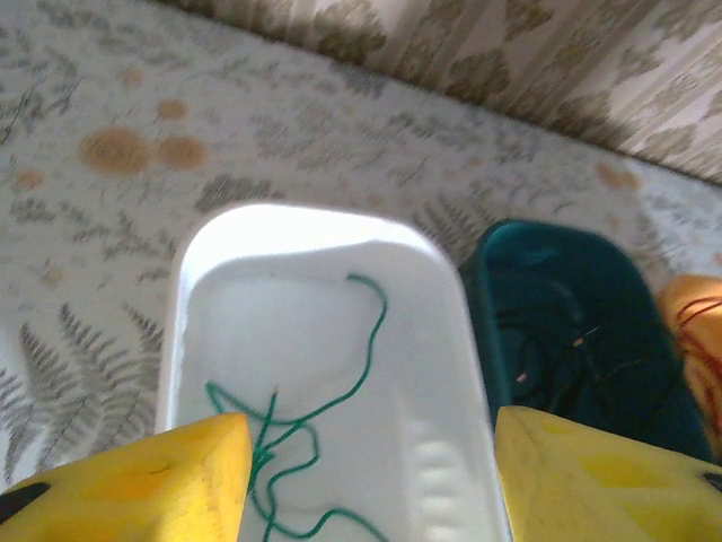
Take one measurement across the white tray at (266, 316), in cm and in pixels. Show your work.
Physical size ≈ 16.3 cm
Edge pixels: (164, 356), (481, 387)
Size in the image = sqrt((481 - 164)^2 + (387 - 356)^2) = 319 px
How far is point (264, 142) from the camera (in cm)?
34.0
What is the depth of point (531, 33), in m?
0.41
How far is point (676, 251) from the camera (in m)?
0.49
